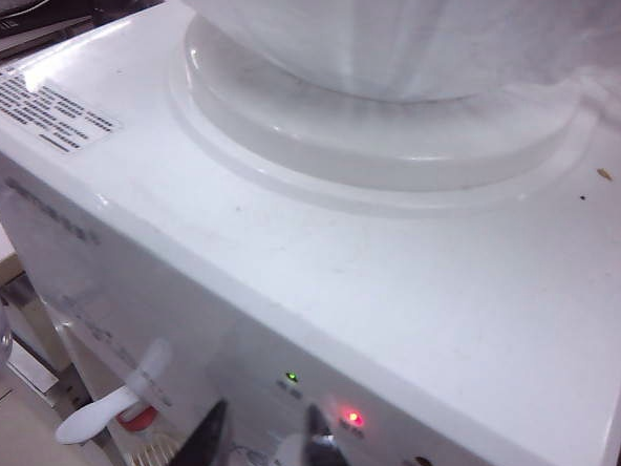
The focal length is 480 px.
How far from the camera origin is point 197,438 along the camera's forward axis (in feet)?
0.271

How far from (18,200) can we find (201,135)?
9.4 cm

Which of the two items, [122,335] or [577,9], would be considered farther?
[122,335]

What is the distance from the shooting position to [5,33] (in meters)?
0.564

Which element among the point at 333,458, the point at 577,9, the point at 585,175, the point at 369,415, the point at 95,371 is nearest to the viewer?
the point at 333,458

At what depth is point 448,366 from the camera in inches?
5.53

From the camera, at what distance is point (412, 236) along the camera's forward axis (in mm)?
174

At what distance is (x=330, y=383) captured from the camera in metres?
0.148

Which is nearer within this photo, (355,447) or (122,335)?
(355,447)

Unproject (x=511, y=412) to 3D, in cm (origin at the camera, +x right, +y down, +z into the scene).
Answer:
(5.5, 4.9, 13.2)

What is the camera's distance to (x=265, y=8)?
0.138m

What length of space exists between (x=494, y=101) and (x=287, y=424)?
156 millimetres

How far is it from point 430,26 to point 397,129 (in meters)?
0.059

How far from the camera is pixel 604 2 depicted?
0.400 ft

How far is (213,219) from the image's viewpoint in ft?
0.573

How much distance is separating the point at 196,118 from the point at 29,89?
0.082m

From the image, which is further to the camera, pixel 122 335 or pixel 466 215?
pixel 122 335

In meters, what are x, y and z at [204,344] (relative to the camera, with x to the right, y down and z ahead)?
(-0.041, 0.043, 0.186)

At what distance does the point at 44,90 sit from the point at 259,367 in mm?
163

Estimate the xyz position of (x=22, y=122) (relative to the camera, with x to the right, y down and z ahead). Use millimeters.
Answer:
(-124, -48, 205)

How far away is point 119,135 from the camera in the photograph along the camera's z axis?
204 mm

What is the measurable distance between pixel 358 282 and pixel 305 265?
0.062ft

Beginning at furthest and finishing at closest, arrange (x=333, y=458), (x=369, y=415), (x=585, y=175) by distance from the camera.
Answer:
(x=585, y=175), (x=369, y=415), (x=333, y=458)
